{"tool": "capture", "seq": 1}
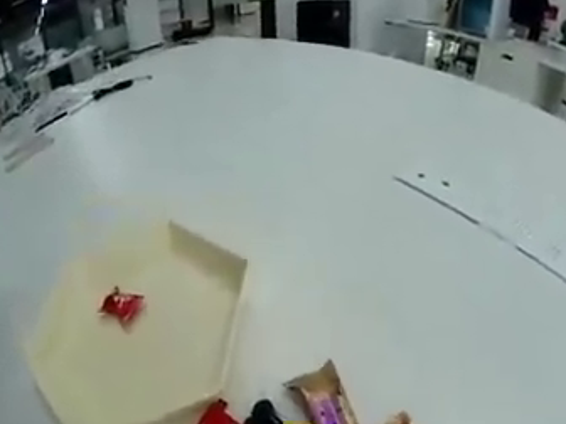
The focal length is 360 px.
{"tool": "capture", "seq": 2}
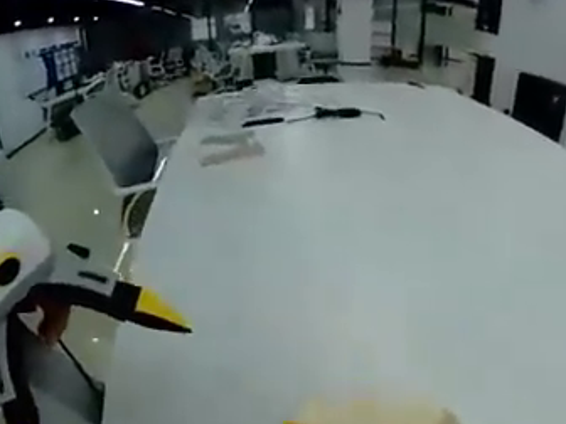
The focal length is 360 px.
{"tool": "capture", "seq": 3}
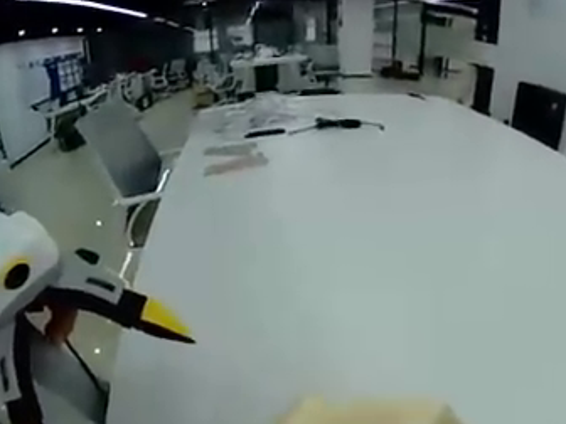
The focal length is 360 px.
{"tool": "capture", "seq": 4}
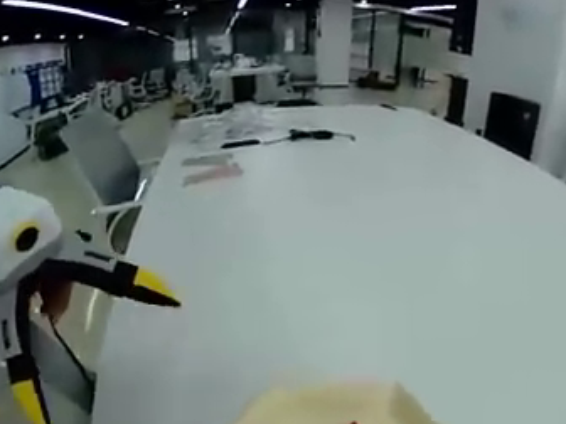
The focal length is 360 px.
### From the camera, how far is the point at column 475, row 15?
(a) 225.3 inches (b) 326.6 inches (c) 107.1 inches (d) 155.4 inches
c

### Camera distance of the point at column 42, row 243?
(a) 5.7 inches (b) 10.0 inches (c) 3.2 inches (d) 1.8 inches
b

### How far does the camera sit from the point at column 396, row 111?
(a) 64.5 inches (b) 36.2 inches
a

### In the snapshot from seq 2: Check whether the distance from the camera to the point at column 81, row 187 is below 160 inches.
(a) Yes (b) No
a

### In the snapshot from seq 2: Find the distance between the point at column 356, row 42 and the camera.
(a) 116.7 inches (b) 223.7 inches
b

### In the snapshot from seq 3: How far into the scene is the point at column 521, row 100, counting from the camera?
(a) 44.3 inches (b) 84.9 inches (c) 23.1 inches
b

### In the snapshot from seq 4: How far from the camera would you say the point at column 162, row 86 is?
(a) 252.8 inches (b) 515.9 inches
a

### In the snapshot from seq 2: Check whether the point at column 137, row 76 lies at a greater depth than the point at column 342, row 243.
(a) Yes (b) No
a

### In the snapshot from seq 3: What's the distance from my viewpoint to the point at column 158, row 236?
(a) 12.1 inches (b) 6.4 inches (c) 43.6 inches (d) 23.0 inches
d

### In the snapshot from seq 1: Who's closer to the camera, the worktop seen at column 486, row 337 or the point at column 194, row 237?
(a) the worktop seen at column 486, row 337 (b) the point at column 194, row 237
a

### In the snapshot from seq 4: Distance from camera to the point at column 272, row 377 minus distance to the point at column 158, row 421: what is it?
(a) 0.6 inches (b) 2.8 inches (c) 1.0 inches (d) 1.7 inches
d

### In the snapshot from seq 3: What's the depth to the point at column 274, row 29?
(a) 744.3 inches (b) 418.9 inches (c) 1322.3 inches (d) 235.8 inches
d

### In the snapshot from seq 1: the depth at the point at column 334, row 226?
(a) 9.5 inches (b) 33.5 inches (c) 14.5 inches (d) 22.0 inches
c

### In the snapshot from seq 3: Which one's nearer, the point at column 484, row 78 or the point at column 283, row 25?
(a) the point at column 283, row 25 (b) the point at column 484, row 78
b

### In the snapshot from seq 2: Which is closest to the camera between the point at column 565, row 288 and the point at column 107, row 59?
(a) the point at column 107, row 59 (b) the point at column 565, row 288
b

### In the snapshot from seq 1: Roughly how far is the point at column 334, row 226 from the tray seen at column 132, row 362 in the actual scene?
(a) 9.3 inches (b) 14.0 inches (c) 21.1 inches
a

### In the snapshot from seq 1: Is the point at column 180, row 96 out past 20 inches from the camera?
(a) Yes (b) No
a

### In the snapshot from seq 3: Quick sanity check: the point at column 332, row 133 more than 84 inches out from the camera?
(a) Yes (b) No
b

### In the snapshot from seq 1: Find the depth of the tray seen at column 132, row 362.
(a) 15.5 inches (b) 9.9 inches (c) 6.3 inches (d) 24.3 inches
b

